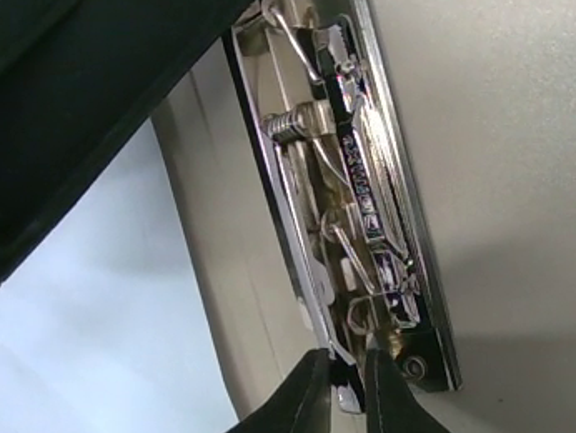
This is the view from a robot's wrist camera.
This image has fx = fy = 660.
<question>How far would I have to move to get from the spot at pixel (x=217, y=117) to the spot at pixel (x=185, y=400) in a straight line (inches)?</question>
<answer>3.7</answer>
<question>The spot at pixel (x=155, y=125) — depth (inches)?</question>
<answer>8.0</answer>
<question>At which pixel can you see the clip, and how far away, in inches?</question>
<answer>(x=345, y=159), 6.1 inches</answer>
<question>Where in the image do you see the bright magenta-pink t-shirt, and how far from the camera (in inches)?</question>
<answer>Bright magenta-pink t-shirt not found.</answer>
